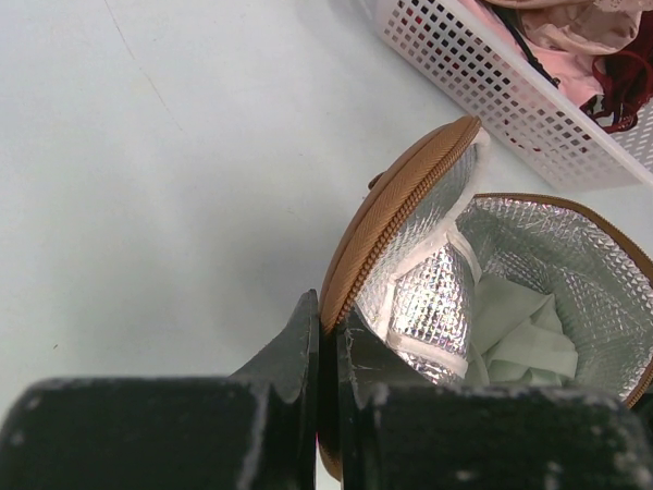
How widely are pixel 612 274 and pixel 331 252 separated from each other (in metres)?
0.203

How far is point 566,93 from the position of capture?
0.380m

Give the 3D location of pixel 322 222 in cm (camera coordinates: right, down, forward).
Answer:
(-0.3, -1.9, 36.2)

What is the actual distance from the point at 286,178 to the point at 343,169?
0.177 ft

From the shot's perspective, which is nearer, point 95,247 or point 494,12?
point 95,247

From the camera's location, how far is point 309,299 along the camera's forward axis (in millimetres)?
136

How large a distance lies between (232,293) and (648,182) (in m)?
0.353

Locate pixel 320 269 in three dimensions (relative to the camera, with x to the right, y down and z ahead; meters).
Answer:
(-0.005, 0.020, 0.349)

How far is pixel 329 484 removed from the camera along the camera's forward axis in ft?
0.993

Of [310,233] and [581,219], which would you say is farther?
[310,233]

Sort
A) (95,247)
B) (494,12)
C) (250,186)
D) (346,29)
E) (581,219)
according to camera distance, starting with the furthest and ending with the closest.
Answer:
1. (346,29)
2. (494,12)
3. (250,186)
4. (95,247)
5. (581,219)

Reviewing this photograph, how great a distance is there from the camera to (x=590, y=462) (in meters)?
0.030

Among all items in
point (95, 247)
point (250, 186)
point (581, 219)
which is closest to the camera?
point (581, 219)

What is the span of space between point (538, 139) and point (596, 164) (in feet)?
0.186

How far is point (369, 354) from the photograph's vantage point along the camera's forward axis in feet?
0.298

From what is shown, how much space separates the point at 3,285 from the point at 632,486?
34.2 cm

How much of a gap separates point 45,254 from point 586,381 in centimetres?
34.8

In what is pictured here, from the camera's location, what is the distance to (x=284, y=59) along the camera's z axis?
1.316ft

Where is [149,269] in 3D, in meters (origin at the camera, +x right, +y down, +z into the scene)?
(-0.128, 0.018, 0.310)

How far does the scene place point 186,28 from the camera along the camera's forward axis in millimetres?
379

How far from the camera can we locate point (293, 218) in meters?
0.356

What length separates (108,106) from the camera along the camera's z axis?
336 mm

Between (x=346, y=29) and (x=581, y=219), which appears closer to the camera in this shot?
(x=581, y=219)
